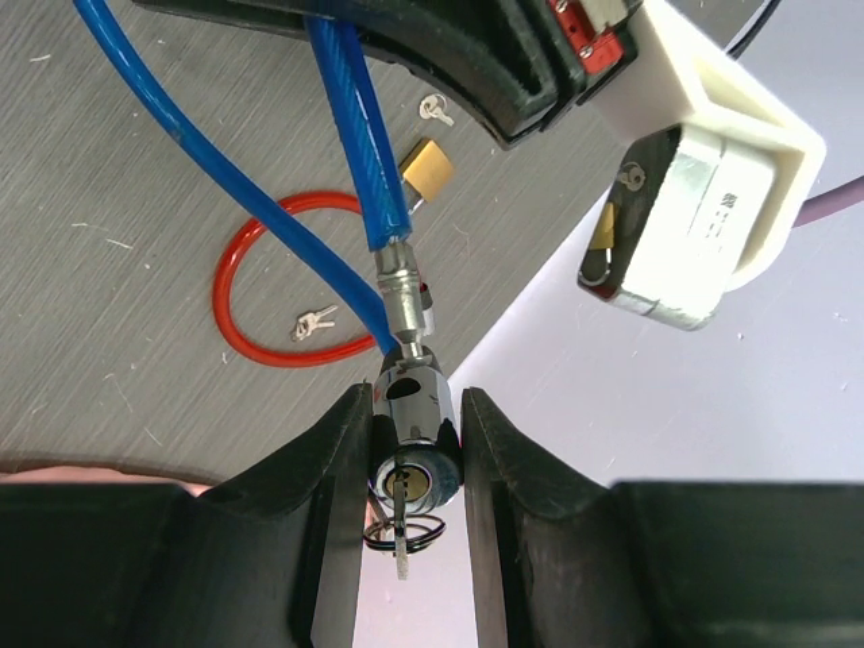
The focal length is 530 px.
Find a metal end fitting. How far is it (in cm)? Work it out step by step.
Pixel: (400, 282)
Edge pixels: (389, 244), (418, 358)
Size in pixels = sqrt((418 - 389)**2 + (358 - 244)**2) = 118 px
Physical size ~ 3.2 cm
Distance = focal length * physical size / size in pixels = 530 * 3.2 / 118 = 14.4 cm
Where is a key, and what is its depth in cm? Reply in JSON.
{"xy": [434, 104], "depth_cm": 44.5}
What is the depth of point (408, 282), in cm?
14.0
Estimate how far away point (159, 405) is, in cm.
44.4
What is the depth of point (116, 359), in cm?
39.8
